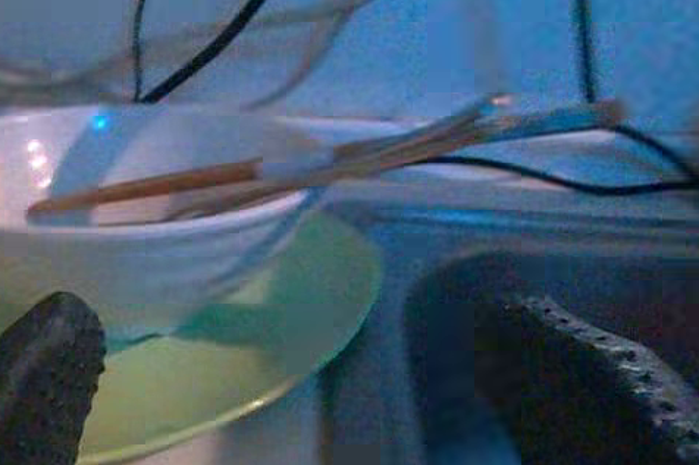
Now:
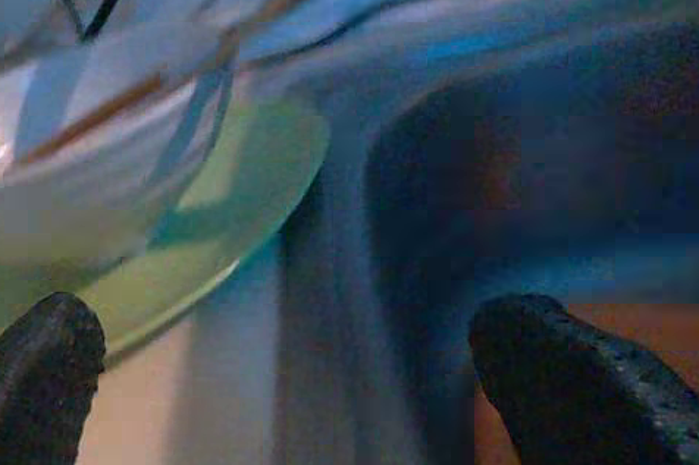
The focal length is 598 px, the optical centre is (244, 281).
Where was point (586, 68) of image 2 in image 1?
[613, 278]
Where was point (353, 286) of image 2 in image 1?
[401, 450]
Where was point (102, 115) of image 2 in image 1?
[169, 185]
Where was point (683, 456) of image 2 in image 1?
on the gripper
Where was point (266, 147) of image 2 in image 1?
[315, 265]
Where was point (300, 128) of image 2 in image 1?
[352, 257]
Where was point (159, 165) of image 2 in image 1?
[235, 263]
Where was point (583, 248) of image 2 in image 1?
hidden
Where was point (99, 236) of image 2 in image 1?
[141, 317]
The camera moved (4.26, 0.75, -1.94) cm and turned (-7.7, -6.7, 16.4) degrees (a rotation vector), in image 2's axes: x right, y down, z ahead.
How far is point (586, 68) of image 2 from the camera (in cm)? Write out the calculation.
Match in image 1: (613, 278)
Lens distortion: small
Corrected for the turn = (613, 278) rotated by (7.7, 6.7, -16.4) degrees = (697, 68)
Parallax in x = 697 - 586 = 111 px
Pixels from centre = 697 - 244 = 453 px
Depth = (focal length × move right - pixels from centre × move ahead) / parallax = (598 × 4.26 - 453 × (-1.94)) / 111 = (2547.48 - (-878.82)) / 111 = 3426.3 / 111 = 30.9 cm
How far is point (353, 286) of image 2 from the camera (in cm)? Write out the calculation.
Match in image 1: (401, 450)
Lens distortion: small
Corrected for the turn = (401, 450) rotated by (7.7, 6.7, -16.4) degrees = (504, 311)
Parallax in x = 504 - 353 = 151 px
Pixels from centre = 504 - 244 = 260 px
Depth = (focal length × move right - pixels from centre × move ahead) / parallax = (598 × 4.26 - 260 × (-1.94)) / 151 = (2547.48 - (-504.4)) / 151 = 3051.88 / 151 = 20.2 cm
